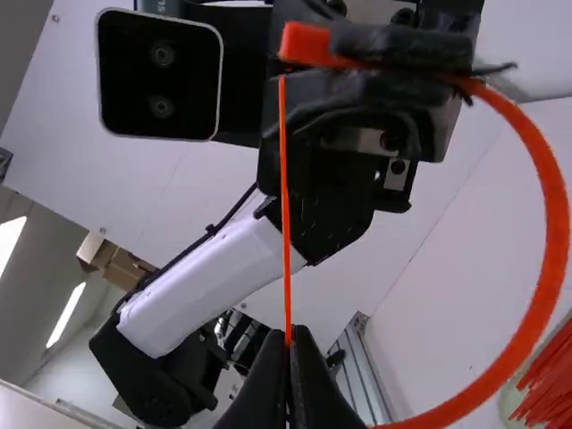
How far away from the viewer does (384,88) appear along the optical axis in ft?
0.183

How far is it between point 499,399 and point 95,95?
36.51 inches

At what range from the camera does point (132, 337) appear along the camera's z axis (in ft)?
0.983

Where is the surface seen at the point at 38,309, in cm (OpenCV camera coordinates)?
(-262.0, 96.0, 365.9)

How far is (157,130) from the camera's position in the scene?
0.418 feet

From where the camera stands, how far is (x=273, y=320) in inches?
35.52

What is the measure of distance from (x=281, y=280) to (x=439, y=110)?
2.742 feet

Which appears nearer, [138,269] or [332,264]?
[332,264]

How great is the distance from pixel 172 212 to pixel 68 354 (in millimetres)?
4784

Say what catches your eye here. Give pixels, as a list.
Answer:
- cable tie [284,206]

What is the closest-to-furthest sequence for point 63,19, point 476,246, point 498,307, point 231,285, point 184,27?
point 184,27
point 231,285
point 498,307
point 476,246
point 63,19

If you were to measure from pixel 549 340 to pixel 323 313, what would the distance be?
522 millimetres

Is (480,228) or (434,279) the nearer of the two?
(480,228)

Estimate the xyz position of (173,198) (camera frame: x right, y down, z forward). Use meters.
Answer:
(-0.265, -0.047, 0.821)

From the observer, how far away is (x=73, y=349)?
456.1 centimetres

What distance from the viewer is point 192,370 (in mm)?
337

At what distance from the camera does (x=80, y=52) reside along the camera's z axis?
0.749 metres

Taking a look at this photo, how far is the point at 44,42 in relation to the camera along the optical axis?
2.441 feet
